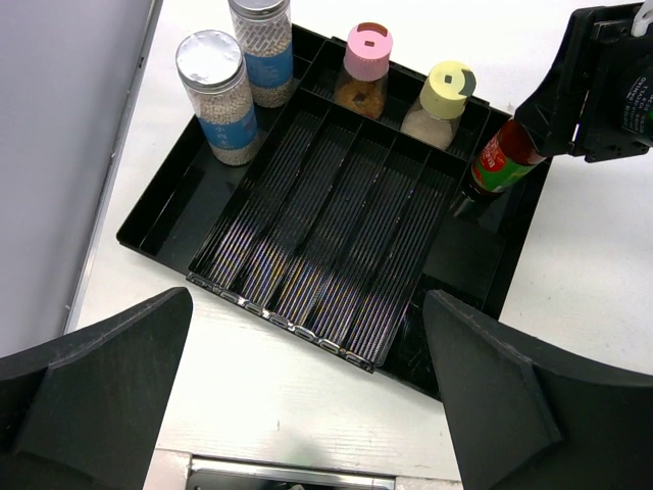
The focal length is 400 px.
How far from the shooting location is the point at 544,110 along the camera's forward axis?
0.992 ft

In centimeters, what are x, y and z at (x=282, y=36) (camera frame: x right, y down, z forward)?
(-4.1, -21.7, 39.9)

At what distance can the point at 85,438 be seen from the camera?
84mm

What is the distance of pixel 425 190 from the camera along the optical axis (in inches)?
18.03

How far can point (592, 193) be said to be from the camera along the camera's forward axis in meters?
0.478

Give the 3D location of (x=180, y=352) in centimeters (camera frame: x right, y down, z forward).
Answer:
(-5.0, 3.6, 14.0)

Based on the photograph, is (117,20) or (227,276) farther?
(117,20)

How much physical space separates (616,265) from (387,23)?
0.421m

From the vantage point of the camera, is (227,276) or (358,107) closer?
(227,276)

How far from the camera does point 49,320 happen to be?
0.447 m

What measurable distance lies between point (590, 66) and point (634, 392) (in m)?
0.289

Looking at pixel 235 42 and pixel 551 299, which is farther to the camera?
pixel 551 299

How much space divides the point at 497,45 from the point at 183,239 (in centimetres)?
48.3

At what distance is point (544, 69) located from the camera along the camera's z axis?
52.5 cm

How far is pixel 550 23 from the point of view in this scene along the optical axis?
21.52 inches

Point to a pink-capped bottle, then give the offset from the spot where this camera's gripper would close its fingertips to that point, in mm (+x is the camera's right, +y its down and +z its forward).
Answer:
(366,71), offset (51, -201, 258)

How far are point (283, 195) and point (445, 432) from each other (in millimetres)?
302

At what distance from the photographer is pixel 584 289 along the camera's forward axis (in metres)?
0.445
